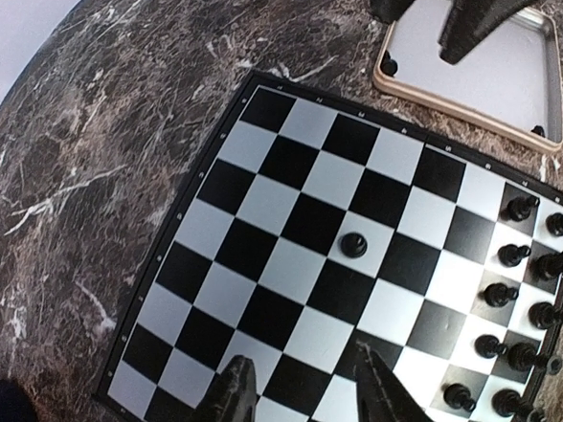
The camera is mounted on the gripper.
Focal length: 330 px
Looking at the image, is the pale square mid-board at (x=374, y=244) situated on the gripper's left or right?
right

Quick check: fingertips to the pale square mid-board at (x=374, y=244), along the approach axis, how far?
approx. 10.2 cm

